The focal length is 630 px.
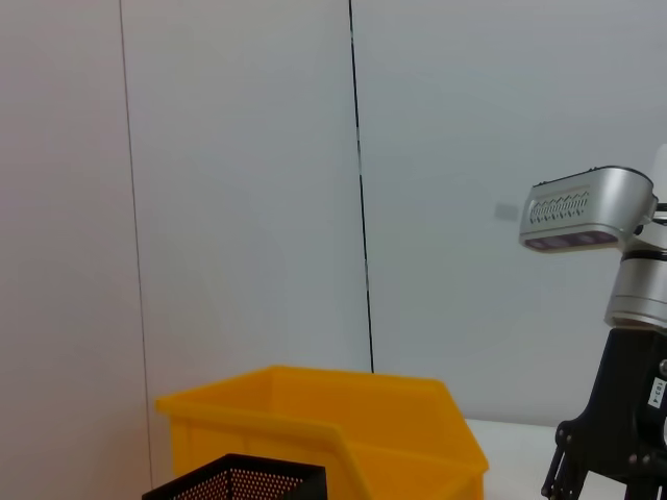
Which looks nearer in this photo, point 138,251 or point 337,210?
point 138,251

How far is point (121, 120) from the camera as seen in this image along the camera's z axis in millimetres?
548

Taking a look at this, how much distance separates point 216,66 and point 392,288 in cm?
38.0

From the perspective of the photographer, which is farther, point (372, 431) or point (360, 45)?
point (360, 45)

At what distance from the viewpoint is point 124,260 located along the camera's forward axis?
540 millimetres

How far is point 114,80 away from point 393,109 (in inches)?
16.21

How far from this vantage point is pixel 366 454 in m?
0.53

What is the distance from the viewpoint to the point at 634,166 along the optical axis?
72.1 centimetres

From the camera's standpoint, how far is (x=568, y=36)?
745 mm

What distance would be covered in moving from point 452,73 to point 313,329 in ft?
1.21

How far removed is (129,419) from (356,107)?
52.6 centimetres

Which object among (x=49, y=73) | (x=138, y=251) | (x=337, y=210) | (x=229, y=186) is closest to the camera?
(x=49, y=73)

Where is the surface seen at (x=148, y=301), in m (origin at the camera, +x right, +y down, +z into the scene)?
(-0.156, 0.043, 0.559)

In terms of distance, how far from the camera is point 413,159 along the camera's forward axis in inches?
33.15

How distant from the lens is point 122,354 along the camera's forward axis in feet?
1.75

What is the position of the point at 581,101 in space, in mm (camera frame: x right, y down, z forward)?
(295, -175, 742)

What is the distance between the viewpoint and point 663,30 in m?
0.70

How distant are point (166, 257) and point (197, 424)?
168mm

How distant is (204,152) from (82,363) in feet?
0.78

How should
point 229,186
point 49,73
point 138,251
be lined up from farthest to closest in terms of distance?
1. point 229,186
2. point 138,251
3. point 49,73

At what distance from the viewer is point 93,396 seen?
0.51m

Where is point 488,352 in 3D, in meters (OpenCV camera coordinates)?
(0.205, 0.128, 0.809)

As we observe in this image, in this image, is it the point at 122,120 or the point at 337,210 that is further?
the point at 337,210
